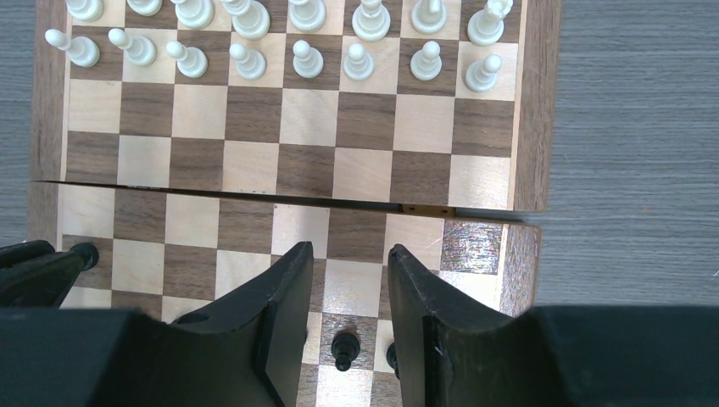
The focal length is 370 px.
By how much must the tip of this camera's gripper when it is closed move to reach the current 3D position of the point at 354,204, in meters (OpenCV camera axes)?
(0.003, -0.020, 0.054)

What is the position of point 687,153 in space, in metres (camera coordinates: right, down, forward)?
(0.192, -0.032, 0.210)

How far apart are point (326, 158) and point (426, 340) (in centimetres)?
14.1

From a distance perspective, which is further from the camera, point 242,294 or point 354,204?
point 354,204

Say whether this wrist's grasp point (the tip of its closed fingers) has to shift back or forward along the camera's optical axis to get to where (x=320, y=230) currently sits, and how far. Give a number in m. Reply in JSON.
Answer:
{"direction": "forward", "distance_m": 0.049}

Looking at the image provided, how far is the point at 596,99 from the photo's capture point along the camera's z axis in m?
0.212

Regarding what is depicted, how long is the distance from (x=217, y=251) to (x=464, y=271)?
0.135 meters

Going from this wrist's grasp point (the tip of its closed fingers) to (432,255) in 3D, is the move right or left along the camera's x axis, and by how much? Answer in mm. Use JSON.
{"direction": "right", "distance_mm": 44}

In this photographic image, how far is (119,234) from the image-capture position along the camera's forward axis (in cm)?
20.6

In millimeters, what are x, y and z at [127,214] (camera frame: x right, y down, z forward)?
(-128, 4, 205)

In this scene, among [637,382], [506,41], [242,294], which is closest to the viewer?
[637,382]

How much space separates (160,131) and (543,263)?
233 mm

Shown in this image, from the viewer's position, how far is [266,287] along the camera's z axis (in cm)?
9.5

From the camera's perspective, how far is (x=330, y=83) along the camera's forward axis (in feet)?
0.640

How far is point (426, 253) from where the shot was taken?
0.643ft

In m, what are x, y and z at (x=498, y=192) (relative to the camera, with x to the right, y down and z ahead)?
(0.075, -0.008, 0.191)

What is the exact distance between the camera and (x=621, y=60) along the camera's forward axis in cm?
21.0

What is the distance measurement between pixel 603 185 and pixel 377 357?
164mm

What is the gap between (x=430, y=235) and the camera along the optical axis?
0.195 metres

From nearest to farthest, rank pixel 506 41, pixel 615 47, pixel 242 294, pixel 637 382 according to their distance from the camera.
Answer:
pixel 637 382 < pixel 242 294 < pixel 506 41 < pixel 615 47

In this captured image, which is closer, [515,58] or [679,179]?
[515,58]

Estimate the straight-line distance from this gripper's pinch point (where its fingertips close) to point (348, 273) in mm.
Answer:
53

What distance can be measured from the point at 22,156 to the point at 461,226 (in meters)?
0.279

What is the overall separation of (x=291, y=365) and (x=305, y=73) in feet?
0.483

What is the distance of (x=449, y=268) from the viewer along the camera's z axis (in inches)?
7.70

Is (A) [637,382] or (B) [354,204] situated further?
(B) [354,204]

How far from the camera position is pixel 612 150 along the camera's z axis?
212 mm
